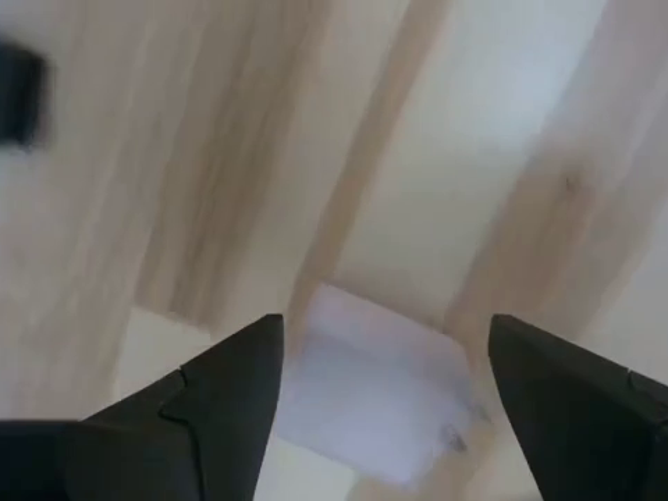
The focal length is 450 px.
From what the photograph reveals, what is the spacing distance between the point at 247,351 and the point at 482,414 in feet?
0.29

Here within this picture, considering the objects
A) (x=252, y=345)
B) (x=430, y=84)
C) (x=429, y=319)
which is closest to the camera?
(x=252, y=345)

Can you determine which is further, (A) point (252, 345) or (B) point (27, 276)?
(B) point (27, 276)

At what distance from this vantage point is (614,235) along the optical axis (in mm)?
117

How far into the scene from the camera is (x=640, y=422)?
0.06 m

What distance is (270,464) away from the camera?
0.479 ft

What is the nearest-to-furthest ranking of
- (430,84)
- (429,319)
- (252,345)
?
(252,345)
(430,84)
(429,319)

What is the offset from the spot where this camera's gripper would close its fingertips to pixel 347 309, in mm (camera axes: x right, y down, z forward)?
(-10, -3, 18)

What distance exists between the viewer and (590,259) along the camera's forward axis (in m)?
0.12

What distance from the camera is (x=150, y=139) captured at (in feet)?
0.37

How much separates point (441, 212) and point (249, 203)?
50 millimetres

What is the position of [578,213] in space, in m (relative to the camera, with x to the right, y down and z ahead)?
(0.063, -0.010, 0.115)

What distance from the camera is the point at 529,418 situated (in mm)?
86

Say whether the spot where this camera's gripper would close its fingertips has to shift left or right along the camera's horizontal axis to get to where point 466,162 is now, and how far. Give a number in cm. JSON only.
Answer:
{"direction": "right", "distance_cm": 2.0}

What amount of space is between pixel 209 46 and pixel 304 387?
0.314ft

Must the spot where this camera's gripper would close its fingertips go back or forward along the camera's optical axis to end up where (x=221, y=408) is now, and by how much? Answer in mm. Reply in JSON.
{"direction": "back", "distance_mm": 41}

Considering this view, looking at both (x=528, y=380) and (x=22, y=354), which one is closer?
(x=528, y=380)

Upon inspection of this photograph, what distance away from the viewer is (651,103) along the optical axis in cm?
10.6

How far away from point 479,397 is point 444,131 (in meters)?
0.08

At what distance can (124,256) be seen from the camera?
0.12 meters

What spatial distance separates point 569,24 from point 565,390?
8.1cm

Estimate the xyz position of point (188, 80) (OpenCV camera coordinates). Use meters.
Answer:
(-0.034, -0.040, 0.108)

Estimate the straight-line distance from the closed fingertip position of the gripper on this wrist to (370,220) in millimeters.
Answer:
29

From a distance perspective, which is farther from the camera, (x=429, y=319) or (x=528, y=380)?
(x=429, y=319)

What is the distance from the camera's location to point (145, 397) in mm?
66

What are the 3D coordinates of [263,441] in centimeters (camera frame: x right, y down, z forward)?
(-1.4, 3.9, 9.1)
